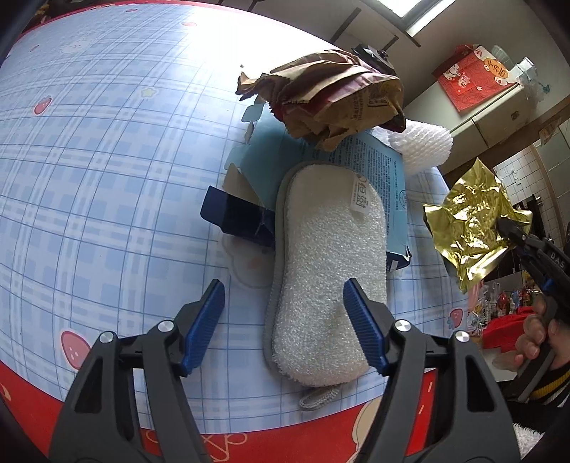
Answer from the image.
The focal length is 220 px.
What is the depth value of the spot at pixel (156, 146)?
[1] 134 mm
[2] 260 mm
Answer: [1] 134 mm
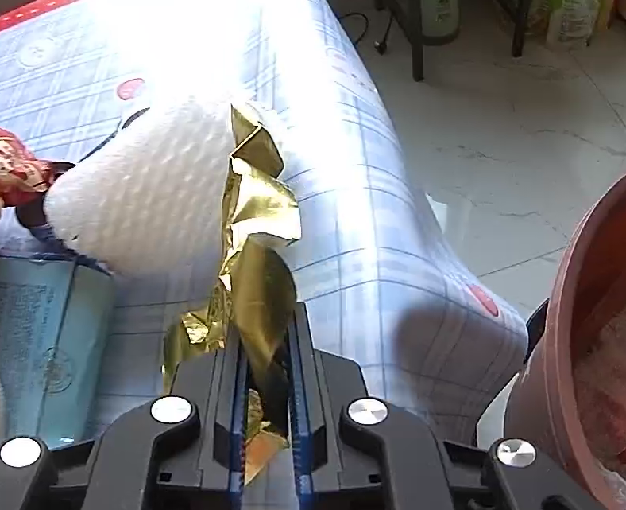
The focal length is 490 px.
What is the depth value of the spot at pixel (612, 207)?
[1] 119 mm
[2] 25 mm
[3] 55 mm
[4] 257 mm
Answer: [4] 257 mm
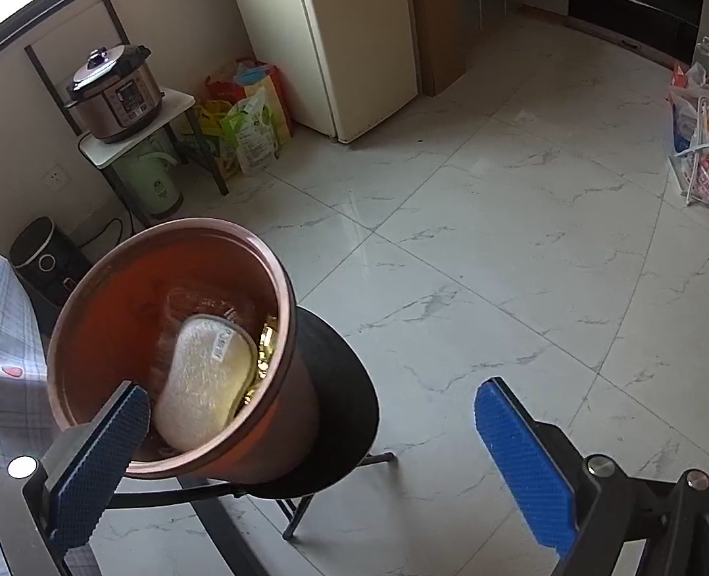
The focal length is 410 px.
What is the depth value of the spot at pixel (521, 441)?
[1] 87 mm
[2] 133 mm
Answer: [1] 87 mm
